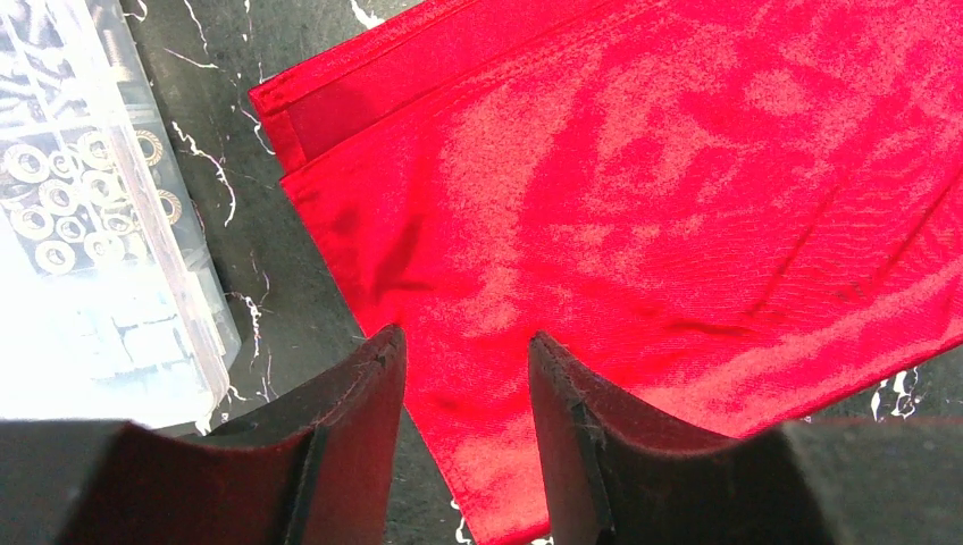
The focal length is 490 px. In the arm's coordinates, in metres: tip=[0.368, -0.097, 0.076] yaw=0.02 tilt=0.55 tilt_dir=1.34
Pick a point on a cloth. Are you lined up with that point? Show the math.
Cloth: at (646, 178)
Spot straight below the gripper: (444, 270)
Offset right in the picture ≈ 0.085 m
Offset up in the picture ≈ 0.037 m
Picture right, in the arm's axes = (cos(yaw), sin(yaw)) = (cos(0.02), sin(0.02)) = (1.000, 0.020)
Picture up, in the arm's axes = (-sin(yaw), cos(yaw)) = (-0.020, 1.000)
Move = offset right · picture right + offset up · picture up = 0.085 · (1.000, 0.020) + 0.037 · (-0.020, 1.000) = (0.084, 0.039) m
New position = tip + move = (0.368, -0.097) + (0.084, 0.039) = (0.452, -0.058) m
Distance to move = √(0.084² + 0.039²) = 0.093 m
Lined up (within 0.02 m)? 0.093 ≥ 0.02, so no
